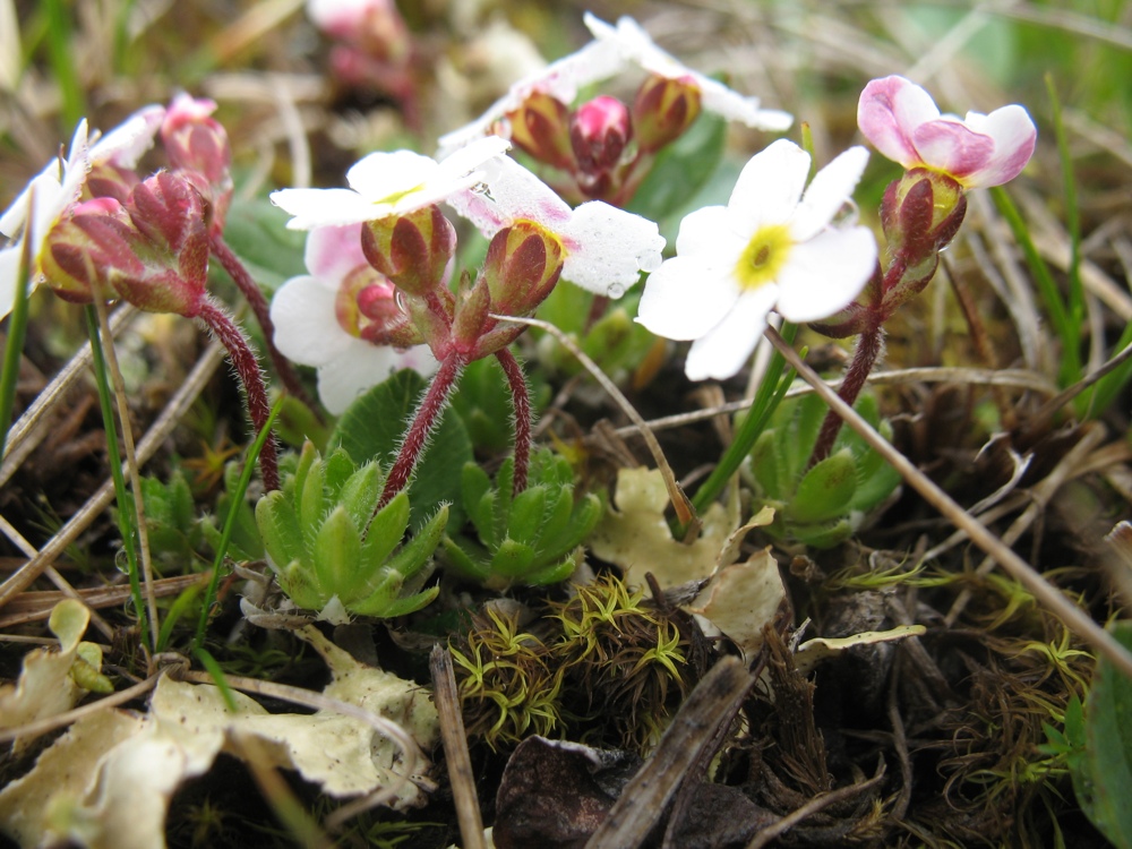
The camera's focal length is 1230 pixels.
At full length, the flower cluster near (602, 119) measures close to 1.6 centimetres.
The small white flower in background near (760, 259) lies at roughly 4.2 centimetres from the camera.
